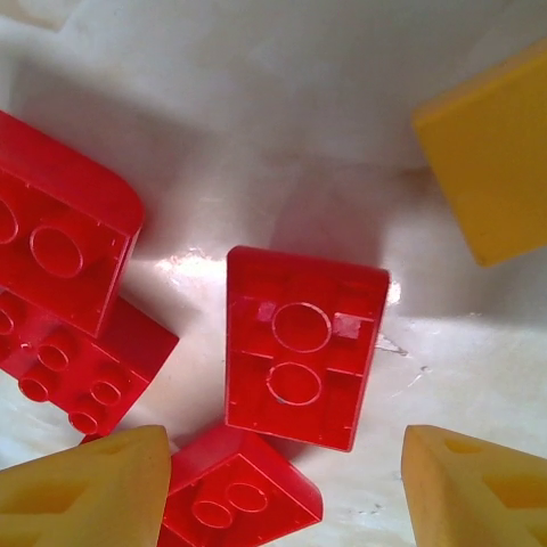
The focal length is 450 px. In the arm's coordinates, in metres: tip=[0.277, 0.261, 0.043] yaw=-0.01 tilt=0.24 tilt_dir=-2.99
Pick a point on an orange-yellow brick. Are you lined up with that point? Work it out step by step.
Orange-yellow brick: at (535, 145)
Where the gripper would land: (298, 403)
Gap right in the picture: about 0.038 m
Gap up in the picture: about 0.059 m
Picture right, in the arm's axes = (cos(yaw), sin(yaw)) = (cos(-0.01), sin(-0.01)) = (1.000, -0.010)
Picture up, in the arm's axes = (-sin(yaw), cos(yaw)) = (0.010, 1.000)
Move = gap right * picture right + gap up * picture up = 0.038 * (1.000, -0.010) + 0.059 * (0.010, 1.000) = (0.039, 0.059) m
New position = tip + move = (0.277, 0.261) + (0.039, 0.059) = (0.316, 0.320) m
Length of the move = sqrt(0.039^2 + 0.059^2) = 0.071 m
Lined up (within 0.02 m)? 0.071 >= 0.02, so no
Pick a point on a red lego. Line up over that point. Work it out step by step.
Red lego: at (15, 205)
Where the gripper would land: (298, 403)
Gap right in the picture: about -0.061 m
Gap up in the picture: about 0.044 m
Picture right, in the arm's axes = (cos(yaw), sin(yaw)) = (cos(-0.01), sin(-0.01)) = (1.000, -0.010)
Picture up, in the arm's axes = (-sin(yaw), cos(yaw)) = (0.010, 1.000)
Move = gap right * picture right + gap up * picture up = -0.061 * (1.000, -0.010) + 0.044 * (0.010, 1.000) = (-0.061, 0.045) m
New position = tip + move = (0.277, 0.261) + (-0.061, 0.045) = (0.216, 0.306) m
Length of the move = sqrt((-0.061)^2 + 0.045^2) = 0.076 m
Lined up to begin with (within 0.02 m)? 0.076 >= 0.02, so no
